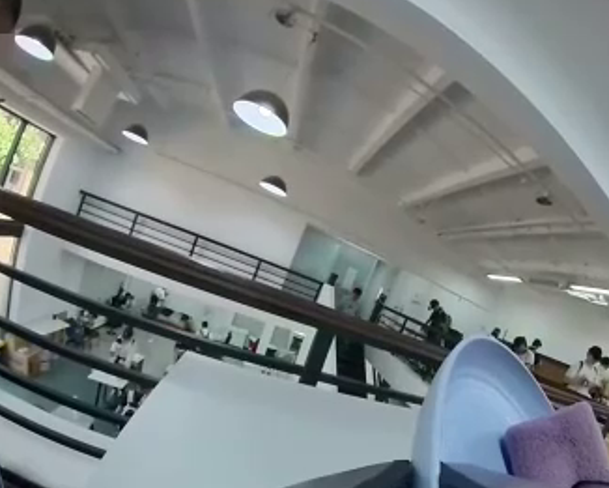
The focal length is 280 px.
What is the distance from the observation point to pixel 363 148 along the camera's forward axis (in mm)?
5505

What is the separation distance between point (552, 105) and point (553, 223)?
12.649 feet

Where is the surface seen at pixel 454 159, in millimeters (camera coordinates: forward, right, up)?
(4303, 2332, 1513)

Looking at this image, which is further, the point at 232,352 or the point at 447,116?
the point at 447,116

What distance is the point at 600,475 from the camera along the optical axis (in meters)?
0.06

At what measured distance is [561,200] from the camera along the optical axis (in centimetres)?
309.5

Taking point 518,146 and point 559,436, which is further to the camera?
point 518,146

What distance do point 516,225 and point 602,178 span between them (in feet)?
12.88

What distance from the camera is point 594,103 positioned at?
106.8cm

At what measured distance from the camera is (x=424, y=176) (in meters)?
5.29

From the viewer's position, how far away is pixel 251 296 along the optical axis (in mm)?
906

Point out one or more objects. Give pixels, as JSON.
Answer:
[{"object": "plate", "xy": [469, 404]}]

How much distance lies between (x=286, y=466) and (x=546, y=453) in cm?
45.8

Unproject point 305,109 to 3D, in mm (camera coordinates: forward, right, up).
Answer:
(5095, -77, 2323)

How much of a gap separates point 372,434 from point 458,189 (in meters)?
4.92

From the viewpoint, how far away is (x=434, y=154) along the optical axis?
14.788ft

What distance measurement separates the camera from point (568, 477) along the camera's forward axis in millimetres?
74

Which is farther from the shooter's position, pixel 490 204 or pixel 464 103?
pixel 490 204
